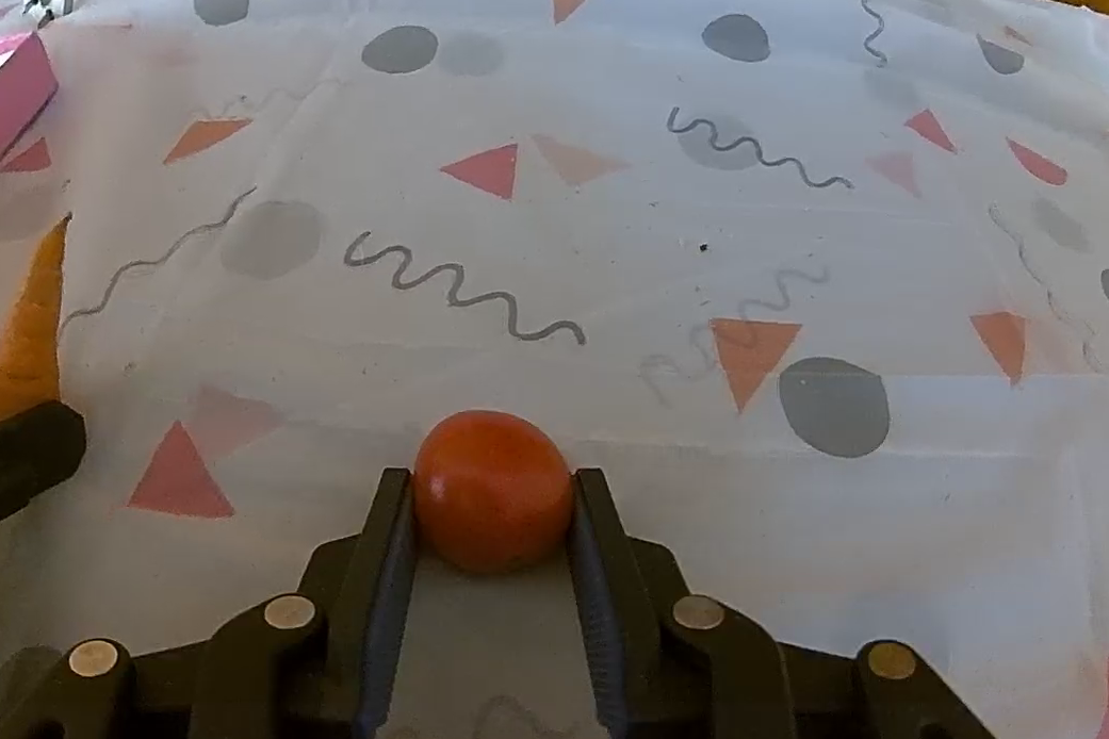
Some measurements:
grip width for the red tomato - 0.03 m
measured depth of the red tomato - 0.11 m
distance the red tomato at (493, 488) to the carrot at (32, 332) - 0.11 m
